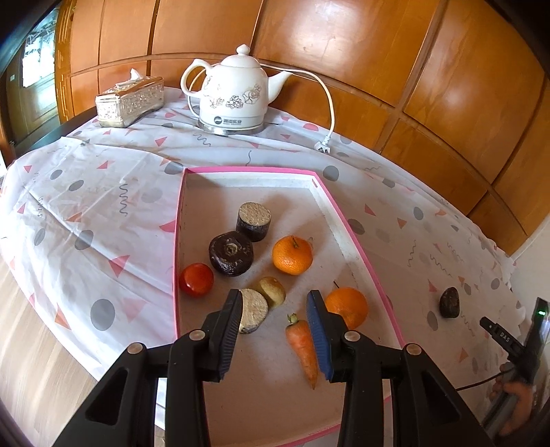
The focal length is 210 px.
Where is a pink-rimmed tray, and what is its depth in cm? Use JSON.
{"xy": [250, 169], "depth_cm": 27.2}
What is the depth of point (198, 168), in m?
0.248
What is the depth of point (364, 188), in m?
0.357
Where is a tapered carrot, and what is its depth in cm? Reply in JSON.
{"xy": [304, 348], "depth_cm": 15.1}
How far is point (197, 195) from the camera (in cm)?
25.1
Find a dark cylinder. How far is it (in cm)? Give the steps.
Pixel: (253, 221)
Edge pixels: (237, 215), (269, 228)
Size in the image = sqrt((269 - 237)^2 + (228 - 215)^2) = 35 px
Physical size ≈ 3.4 cm
Distance = focal length * physical size / size in the image = 210 * 3.4 / 35 = 20.4 cm
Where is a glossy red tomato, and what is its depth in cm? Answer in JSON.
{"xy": [196, 279], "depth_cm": 15.9}
